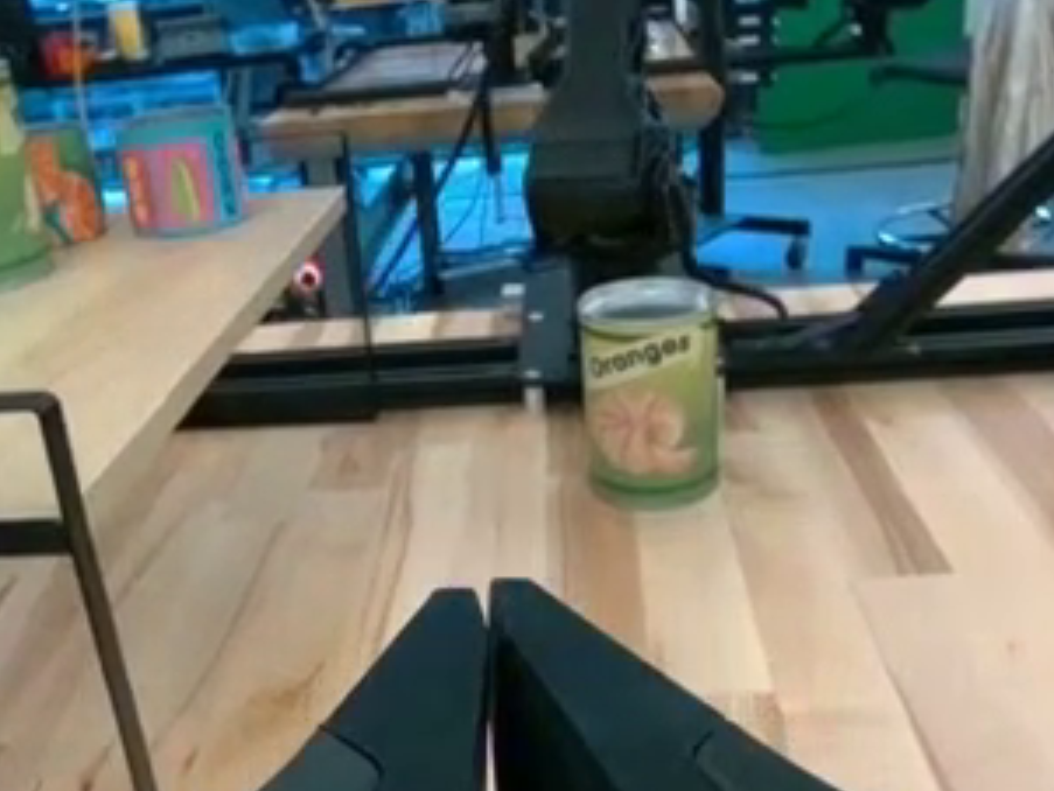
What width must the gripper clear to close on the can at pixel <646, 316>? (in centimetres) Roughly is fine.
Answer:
Roughly 6 cm.
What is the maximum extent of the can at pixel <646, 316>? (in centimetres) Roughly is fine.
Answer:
Best guess, 11 cm.
